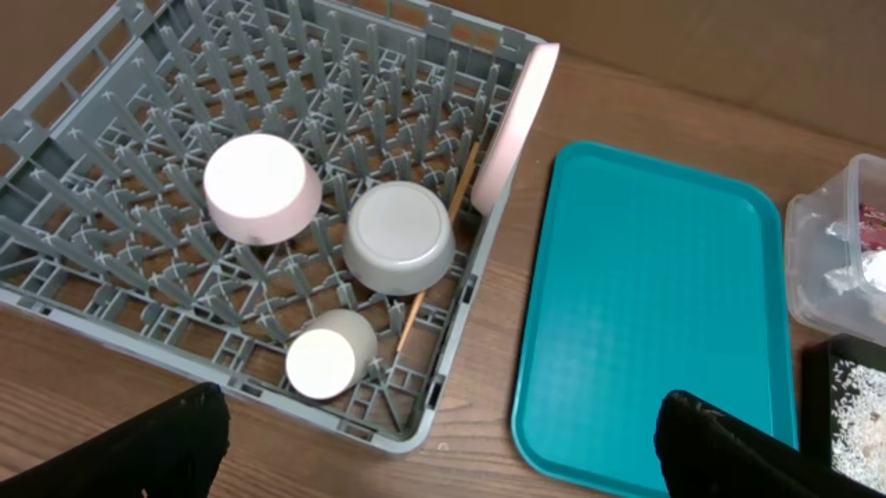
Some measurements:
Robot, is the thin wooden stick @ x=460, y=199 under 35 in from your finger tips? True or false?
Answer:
true
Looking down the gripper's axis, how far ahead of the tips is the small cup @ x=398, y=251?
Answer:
Close to 0.309 m.
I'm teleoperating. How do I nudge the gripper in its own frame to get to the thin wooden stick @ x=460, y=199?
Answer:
You'd move 0.017 m right, 0.104 m down and 0.422 m forward.
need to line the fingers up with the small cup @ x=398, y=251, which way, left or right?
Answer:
The answer is left.
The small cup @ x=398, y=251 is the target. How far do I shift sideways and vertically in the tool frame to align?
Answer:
To center the small cup @ x=398, y=251 on the tool axis, the gripper moves 0.045 m left and 0.114 m down.
